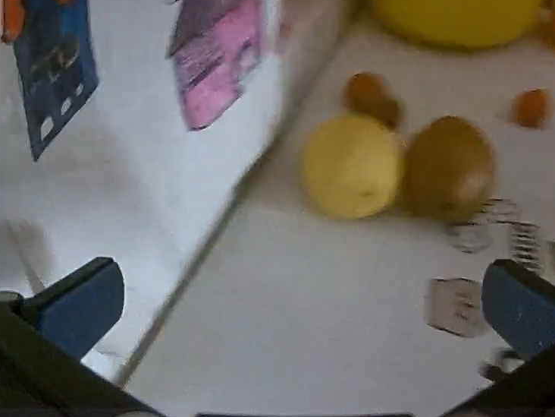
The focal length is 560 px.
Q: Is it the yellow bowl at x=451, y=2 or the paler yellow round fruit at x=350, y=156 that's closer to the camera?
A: paler yellow round fruit
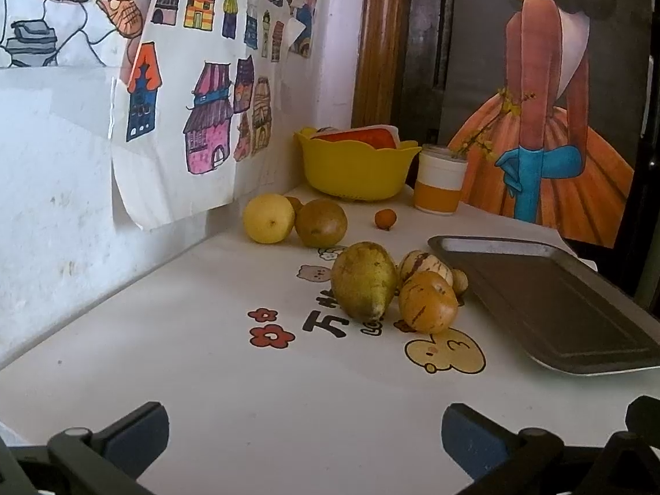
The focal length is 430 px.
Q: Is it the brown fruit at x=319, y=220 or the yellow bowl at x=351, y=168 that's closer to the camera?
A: brown fruit
